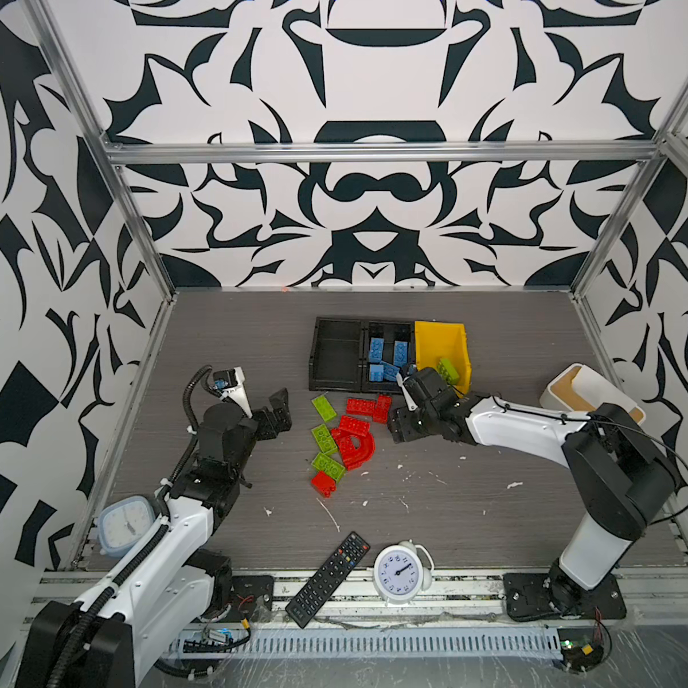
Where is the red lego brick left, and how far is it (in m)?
(359, 406), 0.981 m
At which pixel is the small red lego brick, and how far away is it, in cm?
(323, 483), 87.8 cm
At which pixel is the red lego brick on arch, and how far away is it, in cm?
(354, 425), 93.3 cm
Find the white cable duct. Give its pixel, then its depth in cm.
(541, 638), 72.3 cm
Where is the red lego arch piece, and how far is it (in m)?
(356, 444), 0.941 m
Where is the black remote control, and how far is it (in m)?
(331, 577), 0.766 m
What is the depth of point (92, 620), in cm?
41.2
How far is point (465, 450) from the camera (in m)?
0.94
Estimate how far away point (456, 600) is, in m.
0.76
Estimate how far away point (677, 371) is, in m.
0.92
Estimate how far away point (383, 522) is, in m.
0.85
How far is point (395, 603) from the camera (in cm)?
75.0
